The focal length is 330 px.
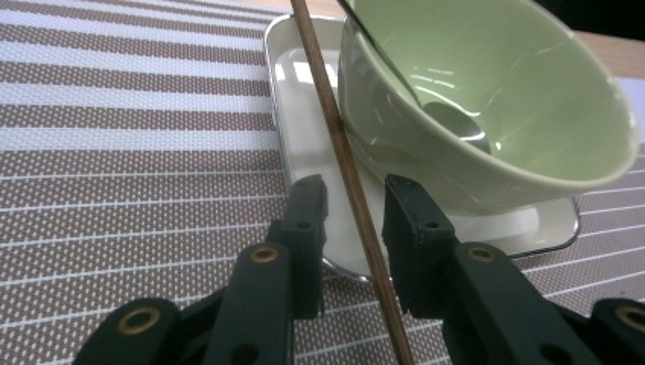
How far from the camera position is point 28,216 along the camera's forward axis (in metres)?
0.11

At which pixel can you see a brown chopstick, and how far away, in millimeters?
[343,152], 127 millimeters

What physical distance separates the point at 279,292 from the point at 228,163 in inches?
3.76

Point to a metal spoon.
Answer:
(449, 122)

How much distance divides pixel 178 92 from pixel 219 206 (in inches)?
2.50

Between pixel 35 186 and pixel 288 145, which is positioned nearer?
pixel 35 186

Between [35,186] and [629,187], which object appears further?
[629,187]

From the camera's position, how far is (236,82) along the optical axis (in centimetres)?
17.1

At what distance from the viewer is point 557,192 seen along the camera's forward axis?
10.0cm

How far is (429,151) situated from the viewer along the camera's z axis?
0.335ft

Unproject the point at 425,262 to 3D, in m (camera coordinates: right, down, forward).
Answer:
(0.021, 0.016, 0.068)

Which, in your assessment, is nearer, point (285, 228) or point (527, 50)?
point (285, 228)

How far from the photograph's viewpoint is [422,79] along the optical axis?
0.18 m

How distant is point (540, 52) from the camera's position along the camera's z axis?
0.16 meters

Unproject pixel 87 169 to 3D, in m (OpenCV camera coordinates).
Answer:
(-0.092, -0.005, 0.127)

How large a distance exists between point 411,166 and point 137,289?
0.337 feet

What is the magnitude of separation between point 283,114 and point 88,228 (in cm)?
9.7

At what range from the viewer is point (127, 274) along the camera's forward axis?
0.11m

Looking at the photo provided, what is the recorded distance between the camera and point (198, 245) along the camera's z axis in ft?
0.41
